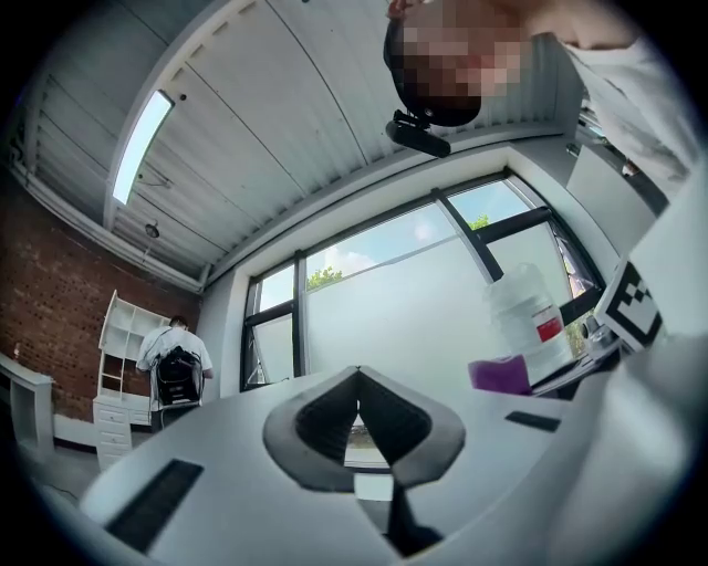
Prompt: Let me know the depth of the surface at (445, 328).
a. 0.5m
b. 1.1m
c. 2.3m
d. 0.2m
Response: b

Prompt: Let me know the depth of the surface at (341, 200).
a. 0.7m
b. 3.3m
c. 0.3m
d. 1.5m
Response: d

Prompt: Let me know the depth of the surface at (487, 394).
a. 0.2m
b. 0.8m
c. 0.4m
Response: b

Prompt: Let me know the depth of the surface at (454, 189).
a. 2.9m
b. 0.7m
c. 1.4m
Response: c

Prompt: Let me know the depth of the surface at (370, 213).
a. 3.9m
b. 1.6m
c. 2.5m
d. 6.1m
Response: b

Prompt: Let me know the depth of the surface at (217, 314).
a. 6.1m
b. 1.8m
c. 3.3m
d. 11.4m
Response: b

Prompt: Can you estimate how far the surface at (341, 200) is from the surface at (445, 328)?
a. 0.3m
b. 0.1m
c. 0.7m
d. 1.5m
Response: d

